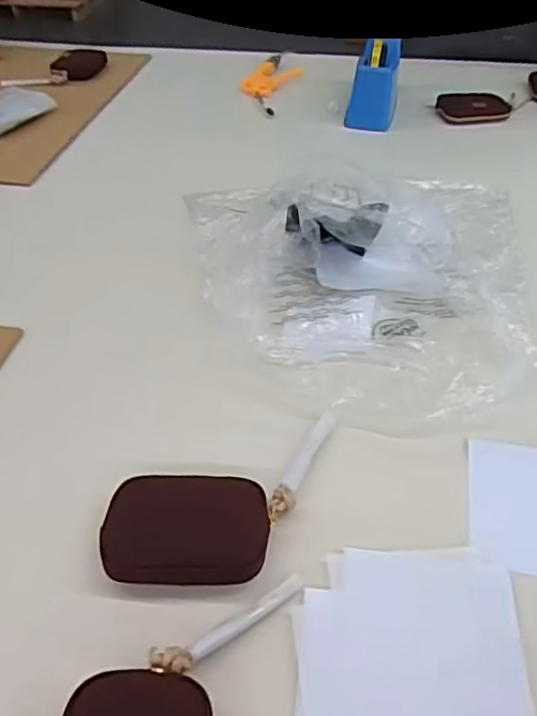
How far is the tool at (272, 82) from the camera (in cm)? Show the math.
Edge pixels: (301, 68), (265, 114)
Real size across the view ≈ 10.6 cm
Apparent size = √((301 − 265)² + (114 − 68)²) = 58 px
Focal length ≈ 610 px
Distance = focal length × real size ÷ apparent size = 610 × 10.6 ÷ 58 = 111.5 cm
